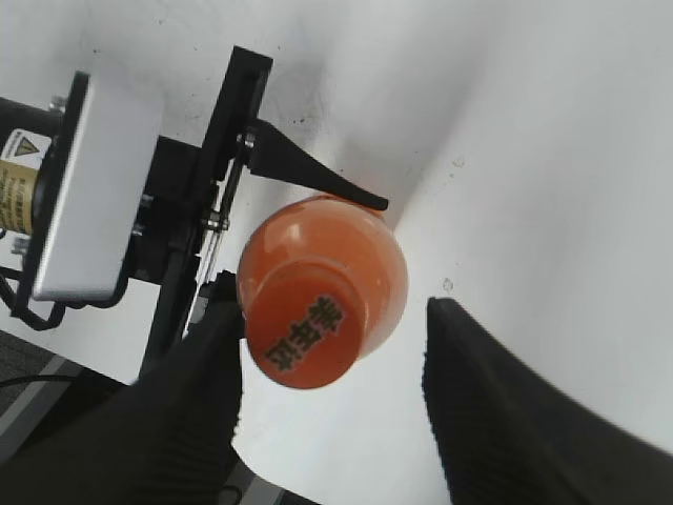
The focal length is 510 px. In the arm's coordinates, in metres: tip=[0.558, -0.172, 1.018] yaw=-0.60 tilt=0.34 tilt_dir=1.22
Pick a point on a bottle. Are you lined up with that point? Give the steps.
Bottle: pixel (323, 281)
Where the gripper would land: (335, 337)
Offset right in the picture ~ -0.003 m
Offset up in the picture ~ 0.014 m
Picture right, in the arm's axes = (cos(yaw), sin(yaw)) = (cos(-0.60), sin(-0.60)) = (0.825, -0.565)
Picture up, in the arm's axes = (-sin(yaw), cos(yaw)) = (0.565, 0.825)
Move = offset right * picture right + offset up * picture up = -0.003 * (0.825, -0.565) + 0.014 * (0.565, 0.825) = (0.005, 0.013) m
Target = tip + move = (0.558, -0.172) + (0.005, 0.013) = (0.563, -0.159) m
Distance to move = sqrt(0.005**2 + 0.013**2) = 0.014 m
Lined up (within 0.02 m)? 0.014 < 0.02, so yes
